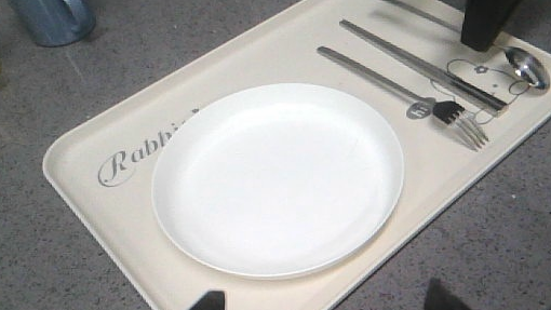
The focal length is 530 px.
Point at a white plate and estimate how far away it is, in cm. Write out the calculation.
Location: (279, 179)
Endpoints: (153, 186), (402, 175)
Size in the image = √((402 - 153)² + (186 - 175)²) = 249 px
True size ≈ 18.1 cm
Distance = focal length · true size / size in the image = 530 · 18.1 / 249 = 38.5 cm
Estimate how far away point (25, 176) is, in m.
0.426
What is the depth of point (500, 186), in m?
0.385
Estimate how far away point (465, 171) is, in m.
0.396
